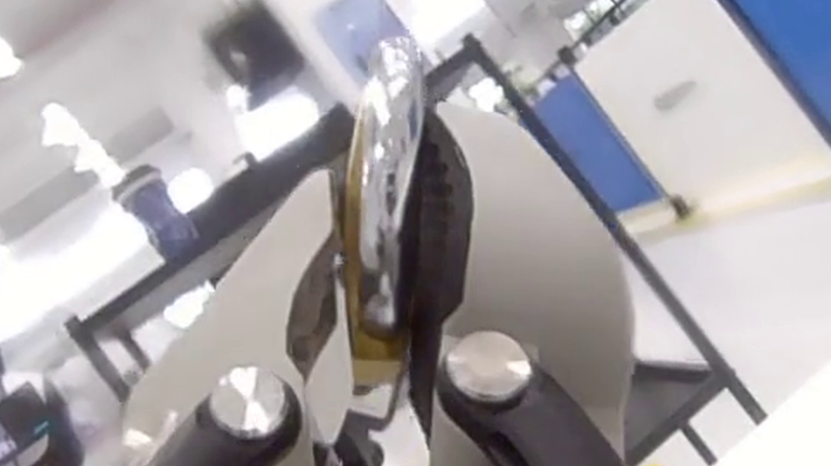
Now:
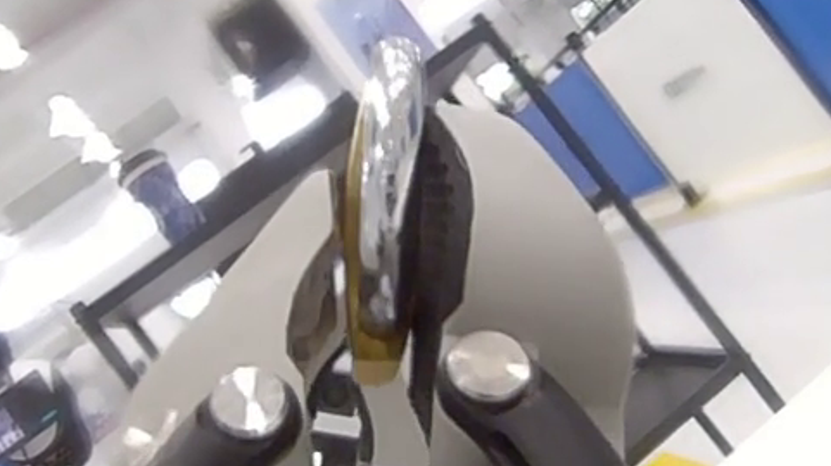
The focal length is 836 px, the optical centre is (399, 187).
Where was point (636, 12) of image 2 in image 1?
[628, 26]
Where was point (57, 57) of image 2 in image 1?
[51, 66]
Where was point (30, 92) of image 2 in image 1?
[23, 101]
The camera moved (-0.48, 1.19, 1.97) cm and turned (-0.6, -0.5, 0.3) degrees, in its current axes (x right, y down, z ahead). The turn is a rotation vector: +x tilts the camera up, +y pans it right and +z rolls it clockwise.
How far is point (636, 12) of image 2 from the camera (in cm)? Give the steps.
Match in image 1: (628, 26)
Lens distortion: small
Corrected for the turn = (628, 26) rotated by (0.6, 0.5, -0.3) degrees = (635, 15)
Disparity in y = 15 - 12 = 3 px, too small to triangulate
Depth by eye: about 389.1 cm
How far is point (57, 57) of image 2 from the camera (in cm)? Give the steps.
Match in image 1: (51, 66)
Lens distortion: small
Corrected for the turn = (51, 66) rotated by (0.6, 0.5, -0.3) degrees = (58, 59)
Disparity in y = 59 - 57 = 2 px, too small to triangulate
Depth by eye: about 636.8 cm
